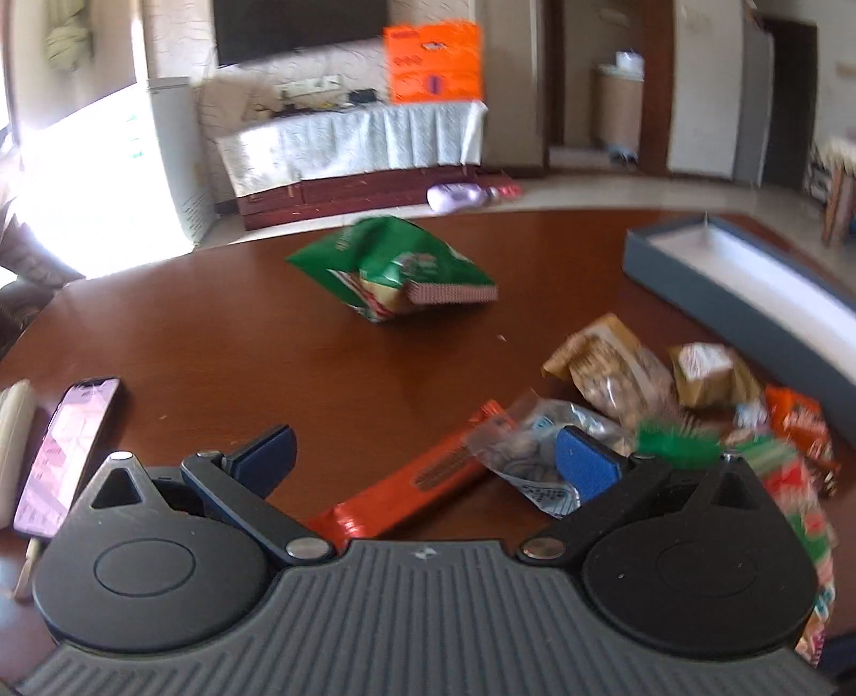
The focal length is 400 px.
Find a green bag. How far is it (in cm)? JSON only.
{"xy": [390, 267], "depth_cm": 25.5}
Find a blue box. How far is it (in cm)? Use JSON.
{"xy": [749, 289], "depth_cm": 31.6}
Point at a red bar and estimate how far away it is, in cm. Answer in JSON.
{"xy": [412, 488], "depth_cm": 18.3}
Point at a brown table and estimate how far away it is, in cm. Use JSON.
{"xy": [224, 342], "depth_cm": 30.1}
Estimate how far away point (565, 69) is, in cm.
284.2
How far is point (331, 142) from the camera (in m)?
1.62
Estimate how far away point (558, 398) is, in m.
0.24
